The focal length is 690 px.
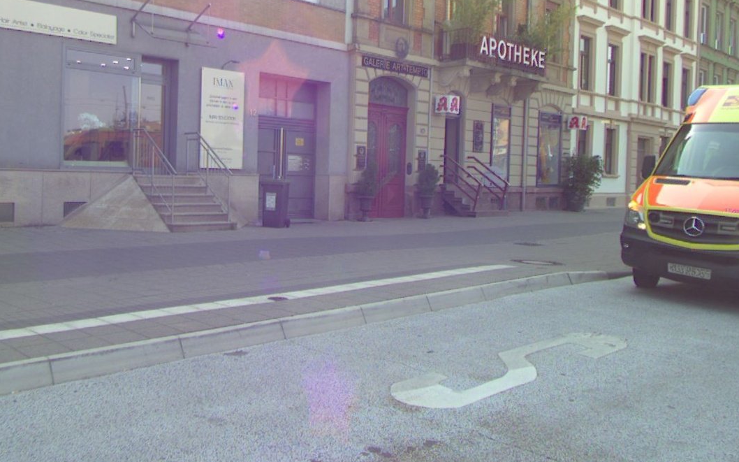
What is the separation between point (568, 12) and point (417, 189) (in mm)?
11231

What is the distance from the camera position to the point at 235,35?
15707 millimetres

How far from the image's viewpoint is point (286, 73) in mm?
17330

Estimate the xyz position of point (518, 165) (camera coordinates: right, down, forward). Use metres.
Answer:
(5.13, -2.26, 25.70)

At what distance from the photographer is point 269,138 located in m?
17.5

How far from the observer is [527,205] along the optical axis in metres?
26.1

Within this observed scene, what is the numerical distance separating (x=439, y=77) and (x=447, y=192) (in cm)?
343

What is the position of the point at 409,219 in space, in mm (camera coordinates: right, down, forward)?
(1042, -321, 19490)

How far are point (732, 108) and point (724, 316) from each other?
3.18 metres

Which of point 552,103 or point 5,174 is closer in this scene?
point 5,174

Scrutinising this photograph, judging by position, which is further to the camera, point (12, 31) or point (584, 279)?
point (12, 31)

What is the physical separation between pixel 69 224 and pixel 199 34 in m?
5.16

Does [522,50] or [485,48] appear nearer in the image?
[485,48]

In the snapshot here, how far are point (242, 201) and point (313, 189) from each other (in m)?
3.06

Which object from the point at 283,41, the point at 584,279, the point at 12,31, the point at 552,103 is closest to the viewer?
the point at 584,279

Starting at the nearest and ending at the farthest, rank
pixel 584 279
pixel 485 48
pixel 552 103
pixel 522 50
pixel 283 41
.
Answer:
pixel 584 279, pixel 283 41, pixel 485 48, pixel 522 50, pixel 552 103

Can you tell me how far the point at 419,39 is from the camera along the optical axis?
20.7m

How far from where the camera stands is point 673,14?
36445 mm

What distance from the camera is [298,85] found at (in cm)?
1812

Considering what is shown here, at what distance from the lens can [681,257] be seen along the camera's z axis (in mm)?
8642

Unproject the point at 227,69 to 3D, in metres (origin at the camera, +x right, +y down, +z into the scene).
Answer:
(-3.26, -3.57, 15.54)

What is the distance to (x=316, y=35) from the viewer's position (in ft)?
57.9

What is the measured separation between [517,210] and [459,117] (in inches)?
149
